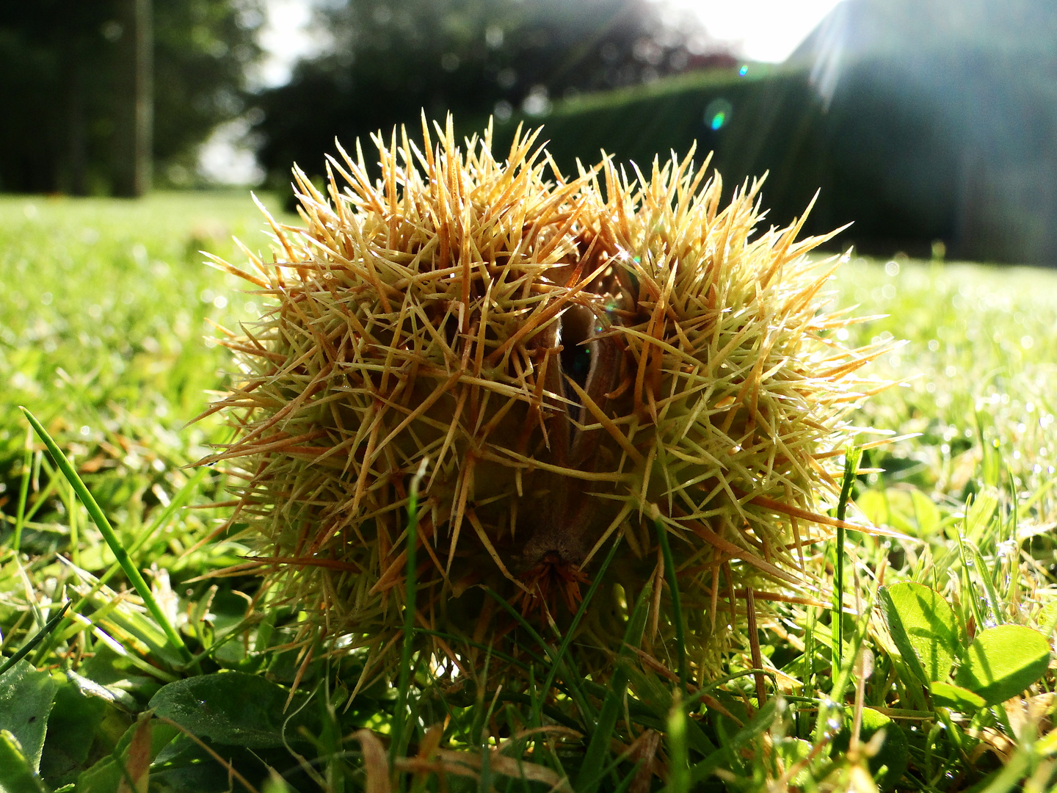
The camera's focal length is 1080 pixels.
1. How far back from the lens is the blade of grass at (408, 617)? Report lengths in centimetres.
10.3 cm, roughly.
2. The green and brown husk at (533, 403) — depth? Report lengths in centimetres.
Its depth is about 11.2 cm.
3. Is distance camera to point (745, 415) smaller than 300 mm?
yes
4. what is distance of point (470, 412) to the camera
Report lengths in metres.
The depth is 0.115 m.
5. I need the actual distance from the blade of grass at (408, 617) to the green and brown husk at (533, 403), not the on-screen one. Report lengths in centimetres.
roughly 2.5 cm
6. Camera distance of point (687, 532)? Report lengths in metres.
I'd say 0.121 m.
